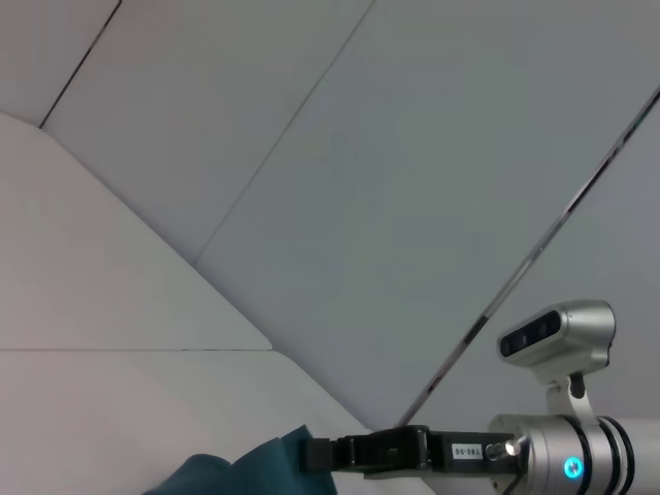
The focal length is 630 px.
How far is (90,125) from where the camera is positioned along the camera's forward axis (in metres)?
1.039

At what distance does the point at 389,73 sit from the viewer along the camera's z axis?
0.841m

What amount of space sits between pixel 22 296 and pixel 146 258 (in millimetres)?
302

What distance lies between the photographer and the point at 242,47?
937mm

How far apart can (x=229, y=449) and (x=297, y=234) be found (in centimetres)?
39.8

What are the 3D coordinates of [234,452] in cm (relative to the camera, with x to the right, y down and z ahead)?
(-7.4, 16.8, 53.0)

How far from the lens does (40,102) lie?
1.032 metres

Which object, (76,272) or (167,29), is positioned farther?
(167,29)

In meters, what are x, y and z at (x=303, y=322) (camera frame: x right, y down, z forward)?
(-0.027, 0.096, 0.859)

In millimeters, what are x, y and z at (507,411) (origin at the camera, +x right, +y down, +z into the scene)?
(218, 189, 746)

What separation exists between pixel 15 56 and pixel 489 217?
2.410 ft

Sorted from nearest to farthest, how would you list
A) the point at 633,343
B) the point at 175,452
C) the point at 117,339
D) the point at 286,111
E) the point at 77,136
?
the point at 175,452, the point at 117,339, the point at 633,343, the point at 286,111, the point at 77,136

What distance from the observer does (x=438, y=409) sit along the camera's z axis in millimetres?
776

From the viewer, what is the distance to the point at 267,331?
0.878m

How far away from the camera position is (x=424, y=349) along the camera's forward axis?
79.0cm

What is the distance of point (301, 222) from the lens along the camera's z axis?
2.872ft

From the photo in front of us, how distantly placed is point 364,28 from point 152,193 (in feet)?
1.331

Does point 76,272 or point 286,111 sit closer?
point 76,272

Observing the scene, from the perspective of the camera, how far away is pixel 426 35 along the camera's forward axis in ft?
2.706

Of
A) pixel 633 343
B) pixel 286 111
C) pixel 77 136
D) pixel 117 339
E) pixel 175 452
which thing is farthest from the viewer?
pixel 77 136

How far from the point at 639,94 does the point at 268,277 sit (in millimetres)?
515

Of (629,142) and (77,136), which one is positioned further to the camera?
(77,136)

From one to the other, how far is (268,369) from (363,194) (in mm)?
264
